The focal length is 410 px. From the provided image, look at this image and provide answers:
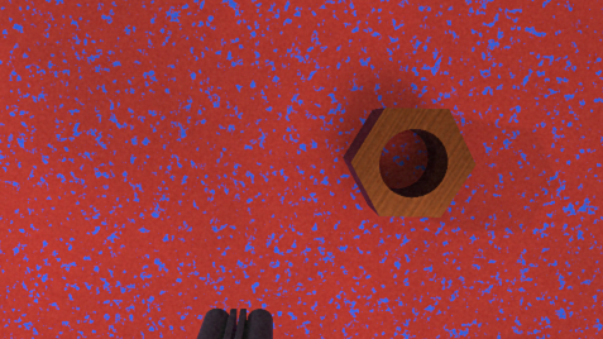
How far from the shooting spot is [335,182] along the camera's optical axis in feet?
0.552

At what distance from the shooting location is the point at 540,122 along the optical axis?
0.169 m

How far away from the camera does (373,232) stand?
171 millimetres

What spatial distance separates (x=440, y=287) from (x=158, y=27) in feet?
0.509

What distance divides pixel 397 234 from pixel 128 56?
0.422 ft

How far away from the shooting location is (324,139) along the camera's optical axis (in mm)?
166

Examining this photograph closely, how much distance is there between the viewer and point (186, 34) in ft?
0.521

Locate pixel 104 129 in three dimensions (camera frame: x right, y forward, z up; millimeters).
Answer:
(-78, 161, 16)

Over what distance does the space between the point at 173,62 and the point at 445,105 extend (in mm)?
108

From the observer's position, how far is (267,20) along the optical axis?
160 mm

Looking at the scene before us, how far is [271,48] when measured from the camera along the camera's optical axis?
0.161m

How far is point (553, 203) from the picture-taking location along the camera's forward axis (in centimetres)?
17.3

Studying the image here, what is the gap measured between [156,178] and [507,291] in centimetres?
15.4

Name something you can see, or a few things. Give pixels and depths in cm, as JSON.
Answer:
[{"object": "nut", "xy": [438, 171], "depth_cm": 15.6}]

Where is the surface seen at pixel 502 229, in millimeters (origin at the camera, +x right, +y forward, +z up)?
(83, 174, -25)
